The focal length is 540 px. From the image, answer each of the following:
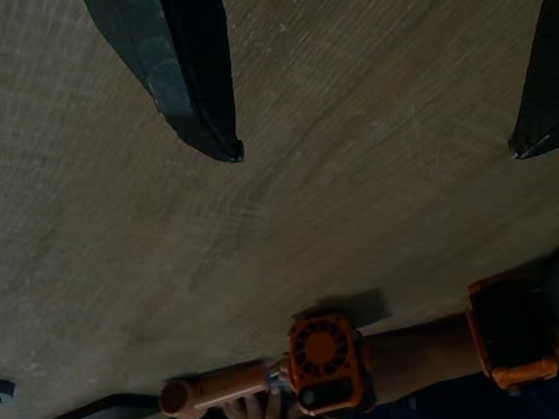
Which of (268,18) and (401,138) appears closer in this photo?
(268,18)

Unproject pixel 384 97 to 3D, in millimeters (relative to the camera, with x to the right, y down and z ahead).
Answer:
(49, -52, 251)

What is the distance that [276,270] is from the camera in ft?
1.320

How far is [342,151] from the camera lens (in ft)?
0.933

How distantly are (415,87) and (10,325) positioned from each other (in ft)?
1.135

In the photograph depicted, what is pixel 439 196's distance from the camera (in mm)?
340

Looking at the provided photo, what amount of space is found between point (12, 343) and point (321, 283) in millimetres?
251

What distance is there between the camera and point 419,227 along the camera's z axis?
376 mm

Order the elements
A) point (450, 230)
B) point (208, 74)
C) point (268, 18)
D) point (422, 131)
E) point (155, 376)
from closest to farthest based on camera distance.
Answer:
point (208, 74) → point (268, 18) → point (422, 131) → point (450, 230) → point (155, 376)

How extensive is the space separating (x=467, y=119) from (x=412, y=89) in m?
0.043

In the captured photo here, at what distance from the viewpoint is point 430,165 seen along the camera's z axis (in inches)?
12.05

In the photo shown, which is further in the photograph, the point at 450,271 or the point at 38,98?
the point at 450,271

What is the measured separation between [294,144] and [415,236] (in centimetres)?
15.2

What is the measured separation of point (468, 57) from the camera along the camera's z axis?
235mm

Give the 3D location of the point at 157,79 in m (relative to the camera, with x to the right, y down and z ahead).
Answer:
(-0.017, -0.018, 0.079)

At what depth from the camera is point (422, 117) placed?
0.875ft

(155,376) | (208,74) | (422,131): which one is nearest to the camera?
(208,74)

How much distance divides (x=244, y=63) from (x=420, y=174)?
13.8 centimetres

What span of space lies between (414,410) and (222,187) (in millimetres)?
571

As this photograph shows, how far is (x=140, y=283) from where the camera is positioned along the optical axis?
391 mm

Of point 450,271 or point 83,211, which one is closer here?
point 83,211

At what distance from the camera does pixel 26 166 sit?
0.860 ft

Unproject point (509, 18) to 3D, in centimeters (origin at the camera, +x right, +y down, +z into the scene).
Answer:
(9.5, -7.9, 21.8)
